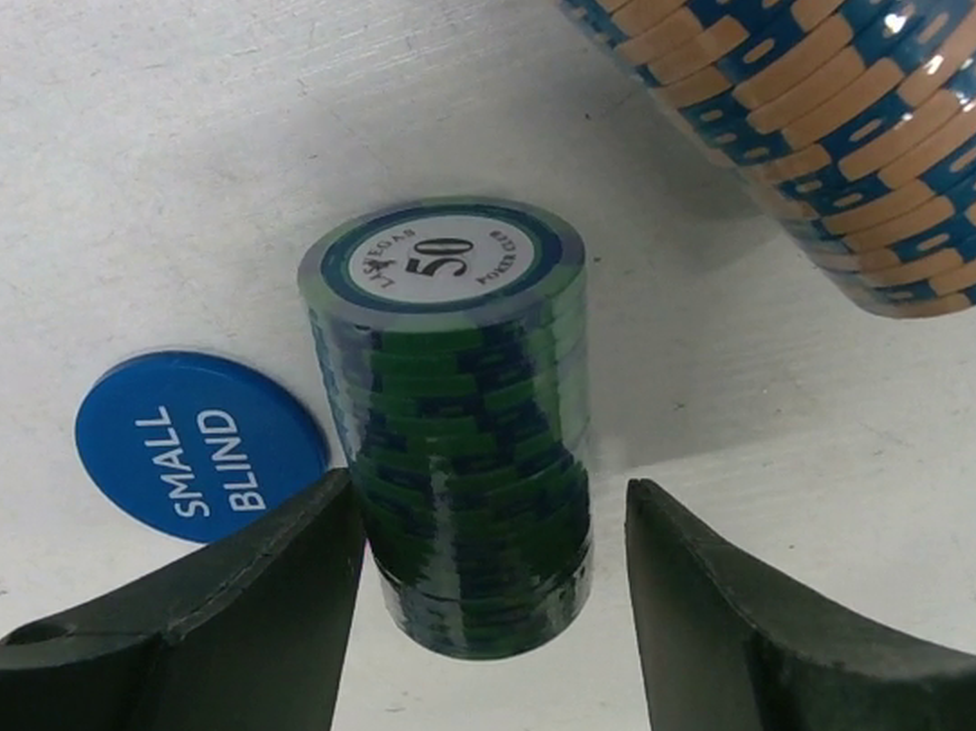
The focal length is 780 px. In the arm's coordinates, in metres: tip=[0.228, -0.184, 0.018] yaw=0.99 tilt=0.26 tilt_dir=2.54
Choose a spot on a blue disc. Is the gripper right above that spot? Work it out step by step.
Blue disc: at (201, 443)
Going straight down, the gripper lands at: (491, 491)
Gap right in the image ≈ -0.057 m
Gap up in the image ≈ 0.005 m
Image right, in the arm's axes = (cos(yaw), sin(yaw)) = (cos(0.99), sin(0.99)) = (0.549, 0.836)
Image up, in the arm's axes = (-sin(yaw), cos(yaw)) = (-0.836, 0.549)
Move = gap right × image right + gap up × image up = -0.057 × (0.549, 0.836) + 0.005 × (-0.836, 0.549) = (-0.035, -0.045) m
Goal = tip + move = (0.228, -0.184) + (-0.035, -0.045) = (0.193, -0.229) m
Length of the move = √((-0.035)² + (-0.045)²) = 0.057 m
Lined up (within 0.02 m)? 0.057 ≥ 0.02, so no
